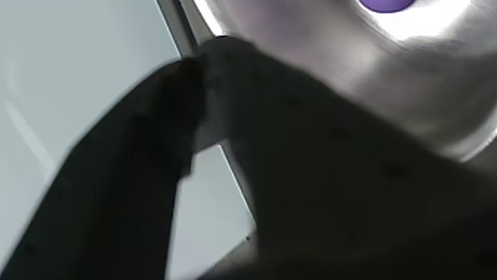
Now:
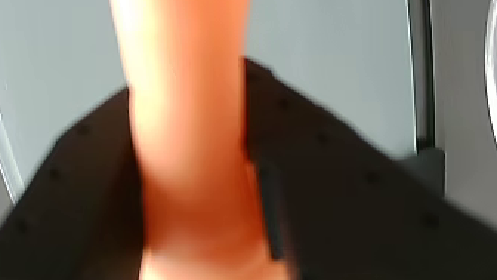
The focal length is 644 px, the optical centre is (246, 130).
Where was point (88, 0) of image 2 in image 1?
out of view
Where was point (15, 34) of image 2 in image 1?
out of view
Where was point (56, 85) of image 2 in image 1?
out of view
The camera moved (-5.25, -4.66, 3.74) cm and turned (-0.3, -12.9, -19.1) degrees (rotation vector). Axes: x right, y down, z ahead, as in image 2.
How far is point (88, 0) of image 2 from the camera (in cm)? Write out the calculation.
Match in image 1: out of view, so can't triangulate
Depth ≈ 44.9 cm
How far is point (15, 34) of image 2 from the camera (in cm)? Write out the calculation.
Match in image 1: out of view, so can't triangulate
Depth ≈ 43.5 cm
